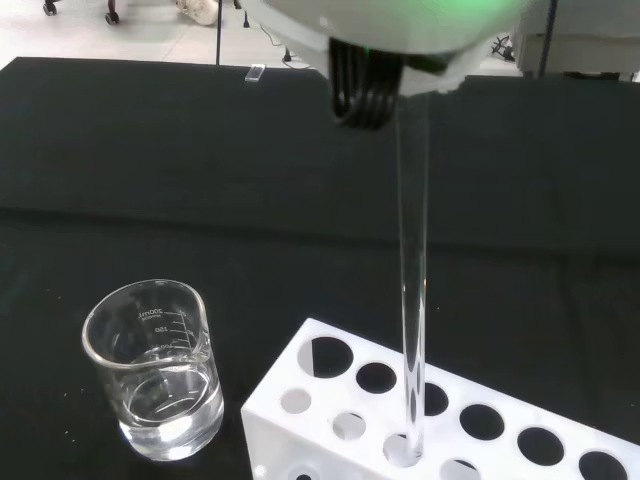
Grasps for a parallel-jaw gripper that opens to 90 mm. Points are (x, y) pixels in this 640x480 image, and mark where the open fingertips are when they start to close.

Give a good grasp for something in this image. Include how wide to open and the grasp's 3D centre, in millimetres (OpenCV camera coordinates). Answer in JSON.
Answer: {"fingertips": [[75, 383], [227, 329]], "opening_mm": 90, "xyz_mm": [-100, 68, 364]}

